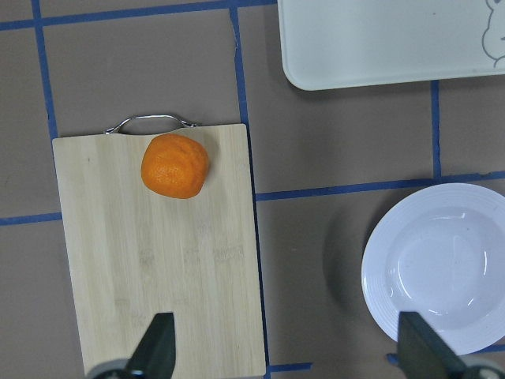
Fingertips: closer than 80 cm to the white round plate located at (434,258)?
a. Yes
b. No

a. Yes

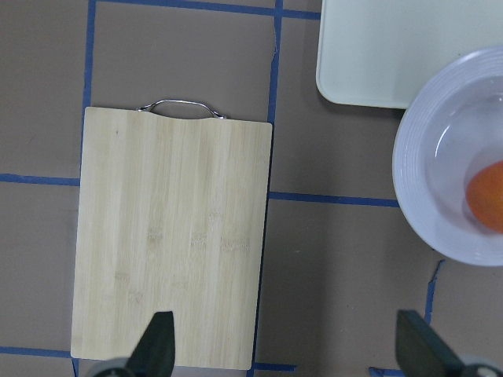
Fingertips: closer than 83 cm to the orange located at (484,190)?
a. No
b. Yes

b. Yes

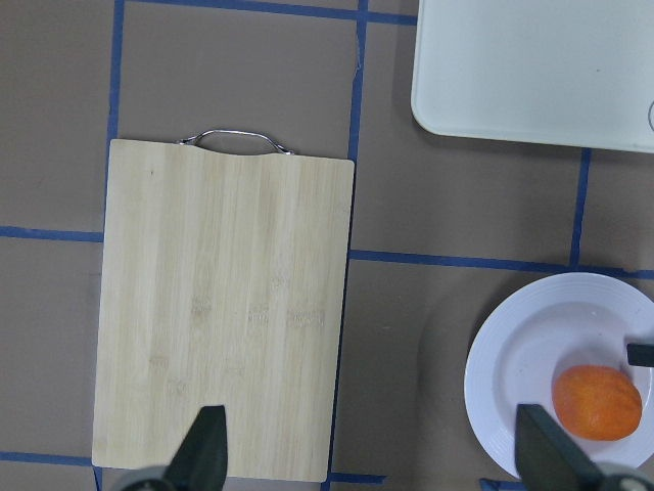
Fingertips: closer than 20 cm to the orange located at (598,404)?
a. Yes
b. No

b. No

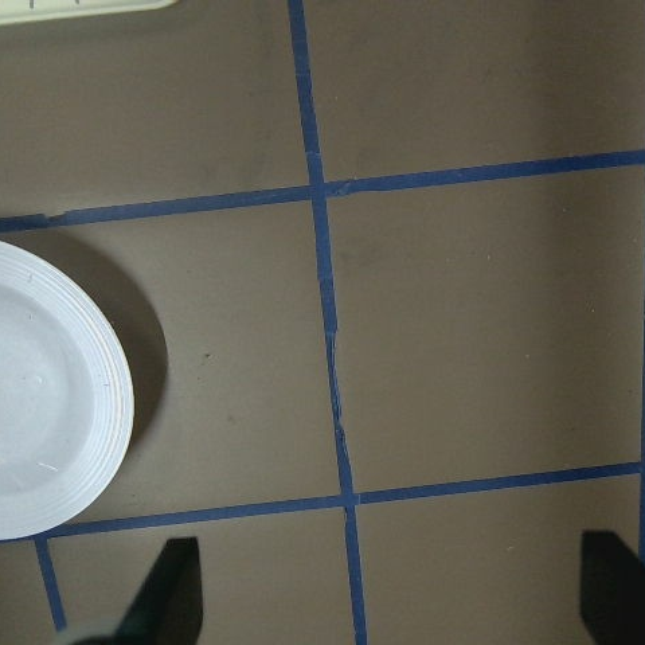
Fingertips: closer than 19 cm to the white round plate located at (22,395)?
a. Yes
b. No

b. No

